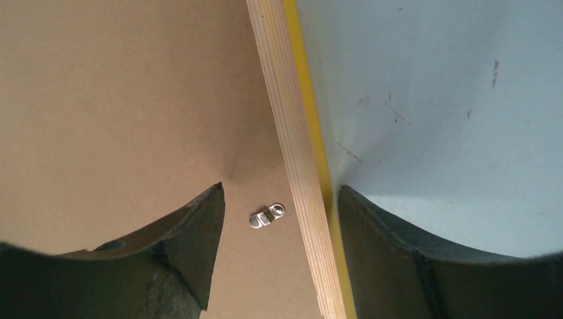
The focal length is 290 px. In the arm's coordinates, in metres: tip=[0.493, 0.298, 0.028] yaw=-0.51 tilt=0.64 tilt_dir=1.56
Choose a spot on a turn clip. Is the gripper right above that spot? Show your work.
Turn clip: pixel (267, 215)
Where the gripper would land: (286, 185)
Offset right in the picture ≈ -0.012 m
Offset up in the picture ≈ -0.020 m
Picture right, in the arm's axes = (cos(yaw), sin(yaw)) = (cos(-0.51), sin(-0.51)) = (0.873, -0.488)
Picture up, in the arm's axes = (-sin(yaw), cos(yaw)) = (0.488, 0.873)
Move = offset right * picture right + offset up * picture up = -0.012 * (0.873, -0.488) + (-0.020) * (0.488, 0.873) = (-0.020, -0.012) m
Target = tip + move = (0.493, 0.298) + (-0.020, -0.012) = (0.473, 0.286) m
Length of the move = sqrt((-0.020)^2 + (-0.012)^2) = 0.023 m
Lined up (within 0.02 m)? 0.023 >= 0.02, so no
